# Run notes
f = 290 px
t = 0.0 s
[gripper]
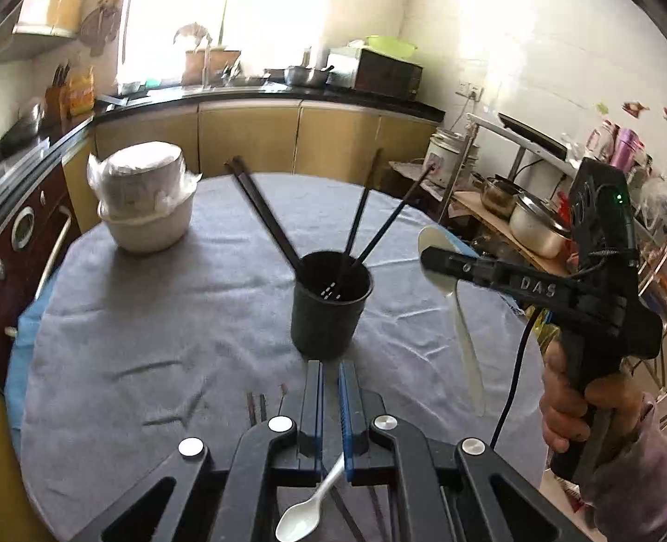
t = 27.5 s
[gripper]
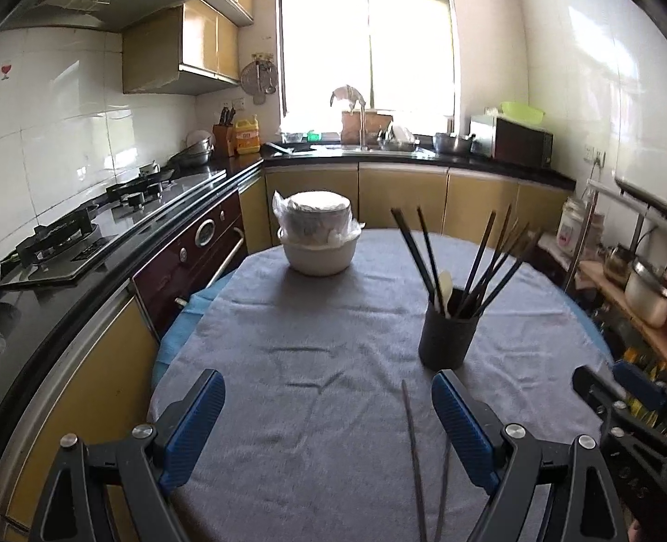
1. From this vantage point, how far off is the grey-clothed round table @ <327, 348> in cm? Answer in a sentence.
Its depth is about 43.0 centimeters.
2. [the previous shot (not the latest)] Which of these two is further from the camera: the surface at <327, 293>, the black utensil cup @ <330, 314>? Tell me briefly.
Probably the surface at <327, 293>.
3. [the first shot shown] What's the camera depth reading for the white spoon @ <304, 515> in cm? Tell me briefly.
Estimated at 18.3 centimeters.
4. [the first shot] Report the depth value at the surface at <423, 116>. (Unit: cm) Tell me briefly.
Close to 136.0 centimeters.
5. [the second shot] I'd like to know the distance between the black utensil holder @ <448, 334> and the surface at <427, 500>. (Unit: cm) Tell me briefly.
Around 21.0 centimeters, point to point.
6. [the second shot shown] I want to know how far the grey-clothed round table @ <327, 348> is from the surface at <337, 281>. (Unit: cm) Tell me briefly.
19.8 centimeters or so.
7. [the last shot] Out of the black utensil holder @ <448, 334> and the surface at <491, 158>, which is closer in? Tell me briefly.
The black utensil holder @ <448, 334>, I think.
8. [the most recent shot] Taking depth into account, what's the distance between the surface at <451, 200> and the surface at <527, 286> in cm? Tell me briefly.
Just about 80.1 centimeters.
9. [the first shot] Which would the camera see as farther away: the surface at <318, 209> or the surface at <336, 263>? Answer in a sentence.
That would be the surface at <318, 209>.
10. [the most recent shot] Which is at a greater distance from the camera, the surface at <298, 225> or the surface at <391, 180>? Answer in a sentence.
That would be the surface at <391, 180>.
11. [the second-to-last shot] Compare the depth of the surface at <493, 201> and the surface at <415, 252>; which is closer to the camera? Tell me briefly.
Going with the surface at <415, 252>.
